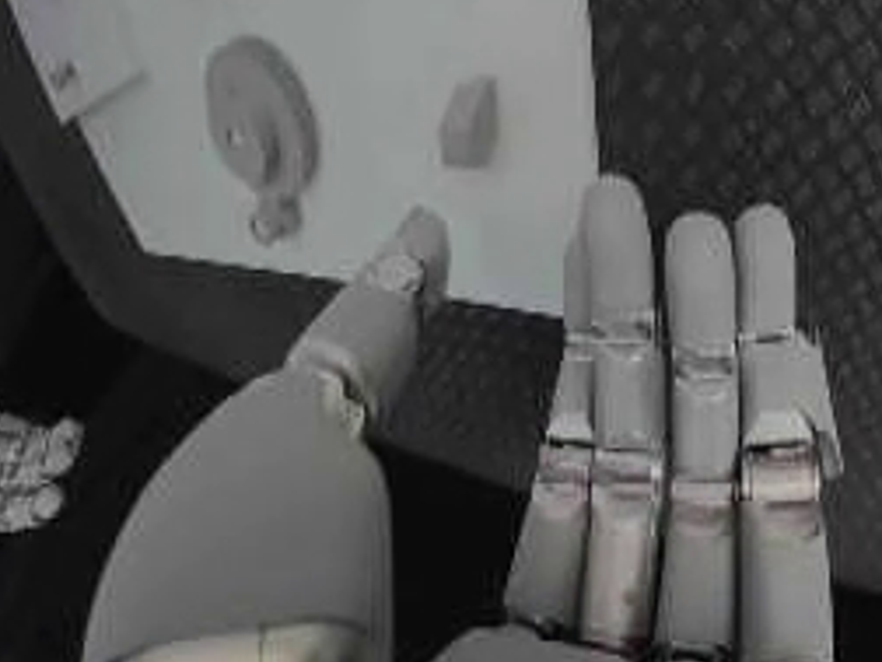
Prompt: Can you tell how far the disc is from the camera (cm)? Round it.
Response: 17 cm

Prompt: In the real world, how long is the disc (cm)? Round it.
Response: 7 cm

